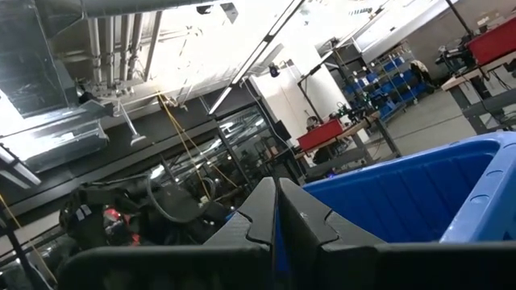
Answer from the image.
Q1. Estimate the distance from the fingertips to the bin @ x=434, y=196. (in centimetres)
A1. 26.2

